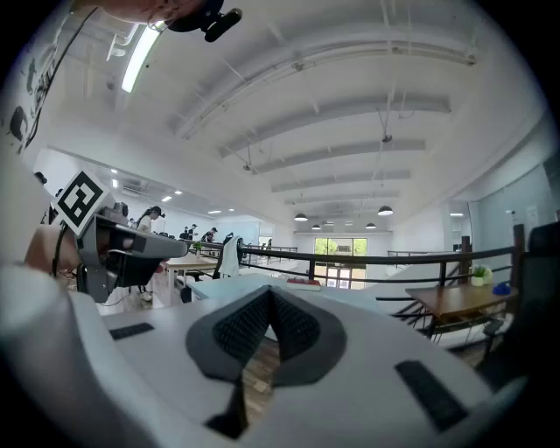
The depth of the spot at (x=311, y=107) is 2.23 m.
The spot at (x=273, y=185) sits 6.02 m from the camera.
From the viewpoint of this photo, the spot at (x=177, y=206) is 5.71 m away.
From the camera's viewpoint, the closer of the spot at (x=356, y=204) and the spot at (x=180, y=141) is the spot at (x=180, y=141).
From where the picture was taken, the spot at (x=320, y=195) is about 6.34 m away.
In camera coordinates, the spot at (x=301, y=101) has a depth of 2.12 m.
Between the spot at (x=273, y=185) and the spot at (x=311, y=107), the distance is 3.95 m.
